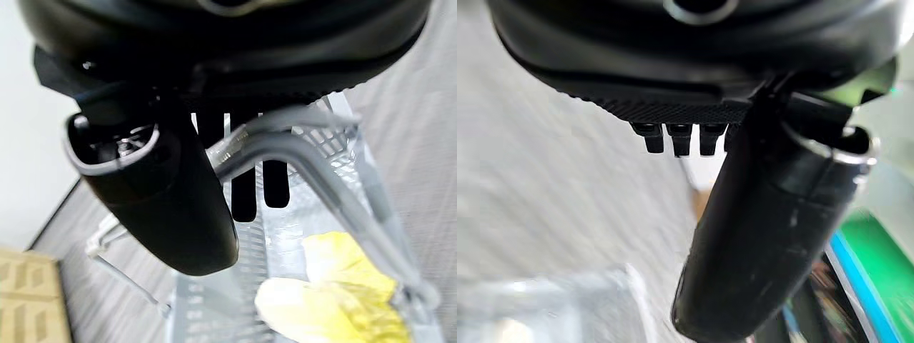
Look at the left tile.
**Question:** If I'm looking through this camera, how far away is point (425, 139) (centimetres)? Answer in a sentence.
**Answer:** Looking through the camera, point (425, 139) is about 61.3 cm away.

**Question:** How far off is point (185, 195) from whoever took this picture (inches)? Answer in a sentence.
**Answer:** Measured from the camera, point (185, 195) is 2.4 in away.

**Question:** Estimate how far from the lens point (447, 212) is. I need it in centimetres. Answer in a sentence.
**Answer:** From the viewpoint of this photo, point (447, 212) is 50.8 cm away.

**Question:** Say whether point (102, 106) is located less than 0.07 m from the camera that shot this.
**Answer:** yes

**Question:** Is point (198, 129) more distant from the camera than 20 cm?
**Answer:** no

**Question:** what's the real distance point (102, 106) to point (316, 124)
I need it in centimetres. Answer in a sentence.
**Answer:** Point (102, 106) and point (316, 124) are 10.6 cm apart.

